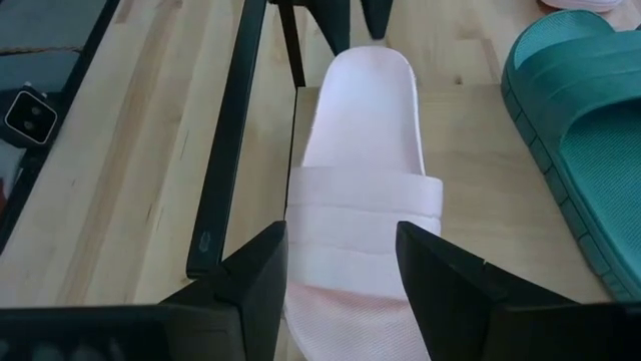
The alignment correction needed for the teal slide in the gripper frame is 15 centimetres right and 4 centimetres up.
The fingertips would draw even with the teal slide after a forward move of 12 centimetres.
